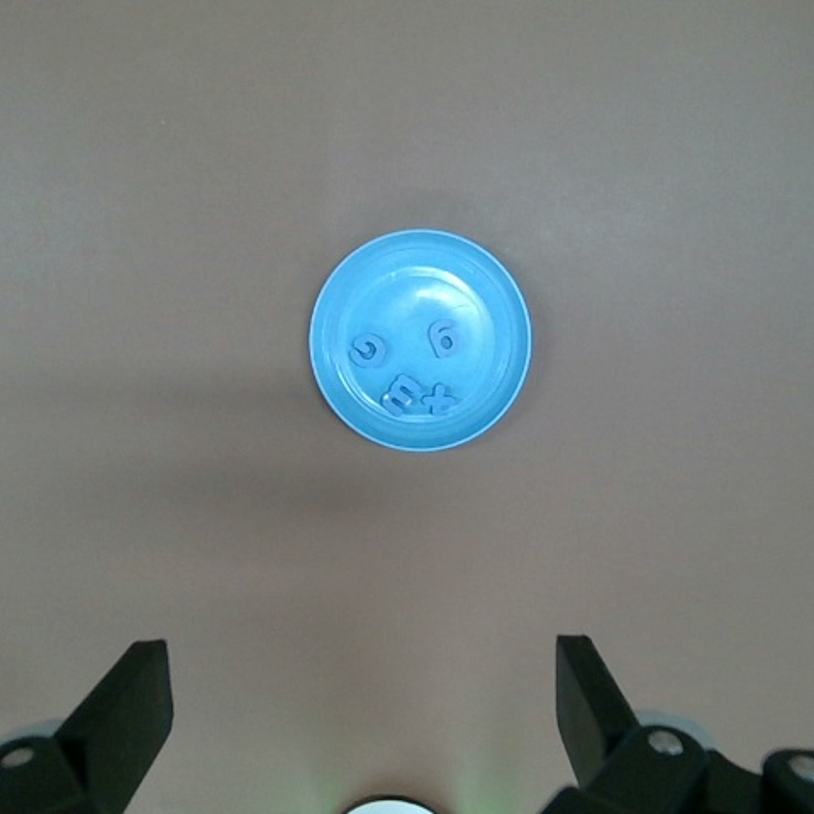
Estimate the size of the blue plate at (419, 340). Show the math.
Real span ≈ 19.7 cm
Edge pixels: (419, 229), (419, 450)
Span in pixels = 450 - 229 = 221 px
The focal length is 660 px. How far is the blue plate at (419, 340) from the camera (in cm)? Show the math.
Distance = focal length * real span / span in pixels = 660 * 19.7 / 221 = 58.8 cm
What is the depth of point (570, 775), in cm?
68.2
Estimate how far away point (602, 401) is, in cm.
61.1
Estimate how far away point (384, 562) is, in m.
0.65
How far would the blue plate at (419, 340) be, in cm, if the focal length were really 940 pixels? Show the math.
Distance = focal length * real span / span in pixels = 940 * 19.7 / 221 = 83.8 cm
